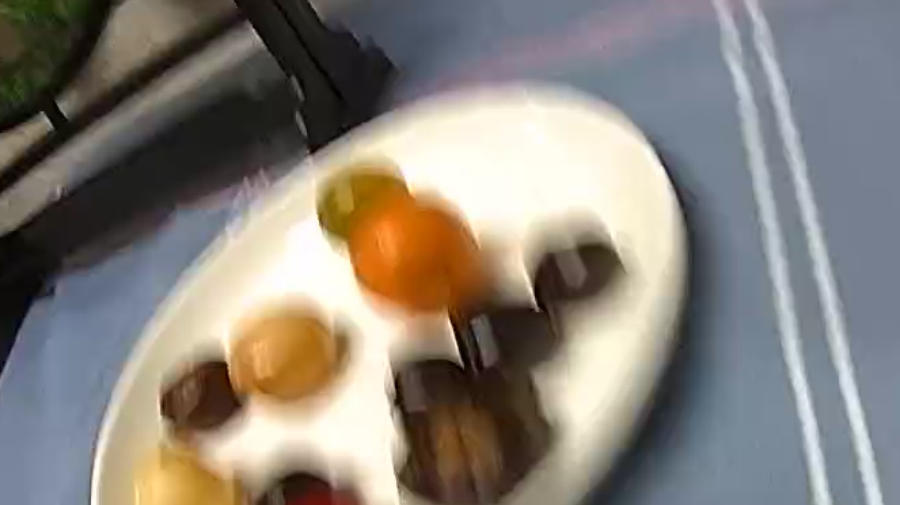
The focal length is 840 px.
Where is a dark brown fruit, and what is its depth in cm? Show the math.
Location: (578, 273)
Edges: (533, 285), (620, 259)
Apparent size = sqrt((620 - 533)^2 + (285 - 259)^2) = 91 px
Physical size: about 3.0 cm
Depth = focal length * physical size / apparent size = 840 * 3.0 / 91 = 27.7 cm
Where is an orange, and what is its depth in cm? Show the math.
Location: (413, 254)
Edges: (350, 254), (481, 254)
Apparent size = 481 - 350 = 131 px
Physical size: about 4.8 cm
Depth = focal length * physical size / apparent size = 840 * 4.8 / 131 = 30.8 cm
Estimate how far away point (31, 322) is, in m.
0.532
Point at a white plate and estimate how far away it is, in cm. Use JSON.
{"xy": [534, 162], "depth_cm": 33.5}
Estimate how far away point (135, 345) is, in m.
0.423
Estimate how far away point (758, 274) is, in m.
0.253
